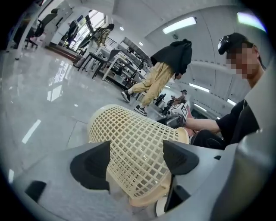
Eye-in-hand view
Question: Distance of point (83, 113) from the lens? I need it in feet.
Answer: 1.0ft

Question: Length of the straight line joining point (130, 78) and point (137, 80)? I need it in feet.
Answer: 1.7ft

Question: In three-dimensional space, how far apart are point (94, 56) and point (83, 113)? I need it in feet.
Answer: 4.0ft

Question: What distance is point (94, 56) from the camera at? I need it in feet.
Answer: 2.8ft

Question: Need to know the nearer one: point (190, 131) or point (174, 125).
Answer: Point (174, 125)

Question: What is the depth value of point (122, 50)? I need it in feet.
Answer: 7.0ft

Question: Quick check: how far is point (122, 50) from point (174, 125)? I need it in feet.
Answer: 10.6ft

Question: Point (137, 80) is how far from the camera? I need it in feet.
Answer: 6.8ft

